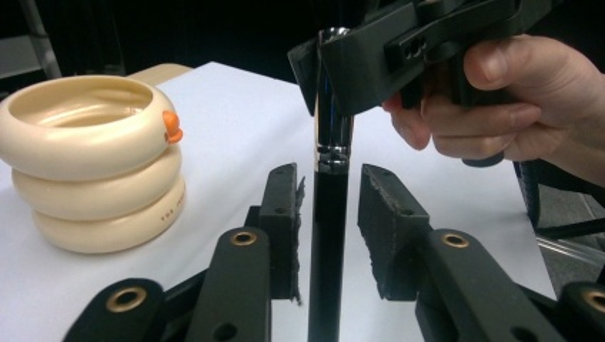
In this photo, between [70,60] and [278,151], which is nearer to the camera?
[278,151]

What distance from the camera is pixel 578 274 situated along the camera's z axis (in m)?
1.094

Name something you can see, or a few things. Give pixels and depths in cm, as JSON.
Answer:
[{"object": "black handle", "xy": [328, 271], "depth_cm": 9.5}, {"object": "orange knob", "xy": [170, 127], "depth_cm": 20.5}]

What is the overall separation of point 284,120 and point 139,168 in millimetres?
243

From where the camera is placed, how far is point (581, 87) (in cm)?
16.1

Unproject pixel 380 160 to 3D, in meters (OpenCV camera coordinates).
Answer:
(0.093, -0.013, 0.371)

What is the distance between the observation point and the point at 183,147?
0.338 metres

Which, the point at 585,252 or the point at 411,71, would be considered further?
the point at 585,252

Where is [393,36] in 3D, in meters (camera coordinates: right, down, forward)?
(0.029, -0.043, 0.097)

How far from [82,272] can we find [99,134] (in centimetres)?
10.2

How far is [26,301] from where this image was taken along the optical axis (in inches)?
7.45

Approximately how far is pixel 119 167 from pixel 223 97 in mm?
285

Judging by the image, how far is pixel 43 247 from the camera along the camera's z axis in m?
0.219

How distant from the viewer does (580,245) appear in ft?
3.907

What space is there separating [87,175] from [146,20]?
128.6 cm

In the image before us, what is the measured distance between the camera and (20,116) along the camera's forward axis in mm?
192

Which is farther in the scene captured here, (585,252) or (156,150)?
(585,252)

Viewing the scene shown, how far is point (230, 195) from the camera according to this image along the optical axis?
288 millimetres
